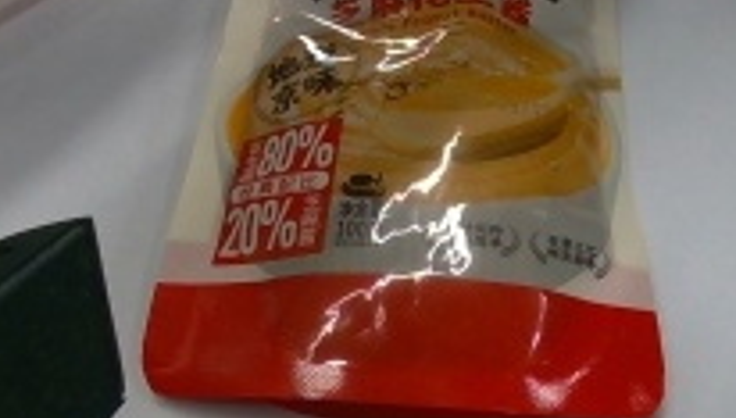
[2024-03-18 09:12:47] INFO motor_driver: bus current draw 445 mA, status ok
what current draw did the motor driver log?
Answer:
the motor driver logged a current draw of 445 mA.
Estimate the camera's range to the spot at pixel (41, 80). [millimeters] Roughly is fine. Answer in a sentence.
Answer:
From where the picture was taken, the spot at pixel (41, 80) is about 187 millimeters away.
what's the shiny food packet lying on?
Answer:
it's lying on a plain, pale grey-white surface.
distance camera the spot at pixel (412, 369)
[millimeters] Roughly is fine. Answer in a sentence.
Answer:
Measured from the camera, the spot at pixel (412, 369) is 124 millimeters away.
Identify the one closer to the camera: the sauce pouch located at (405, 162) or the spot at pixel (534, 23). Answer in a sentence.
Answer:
Measured from the camera, the closer of the sauce pouch located at (405, 162) and the spot at pixel (534, 23) is the sauce pouch located at (405, 162).
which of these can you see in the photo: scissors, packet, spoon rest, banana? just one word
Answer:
packet
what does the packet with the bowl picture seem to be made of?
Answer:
glossy plastic film
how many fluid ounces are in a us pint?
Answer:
16 fluid ounces
